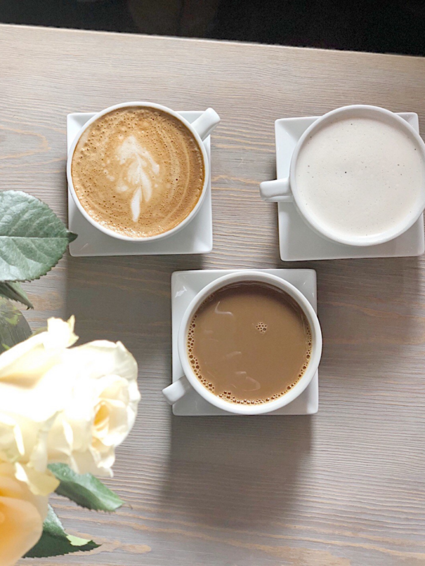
The white ceramic mug at (209,396) is how far from the camera?
(A) 63.0 cm (B) 107.4 cm
Answer: A
Which is closer: the cream colored rose at (96,407), the white square saucer at (178,309)?
(A) the cream colored rose (B) the white square saucer
Answer: A
The white square saucer at (178,309) less wide than 10 cm?
(A) Yes (B) No
Answer: B
What gripper opening do I need for the white ceramic mug at (209,396)?
(A) 18.0 cm (B) 31.2 cm (C) 6.0 cm (D) 10.4 cm
Answer: D
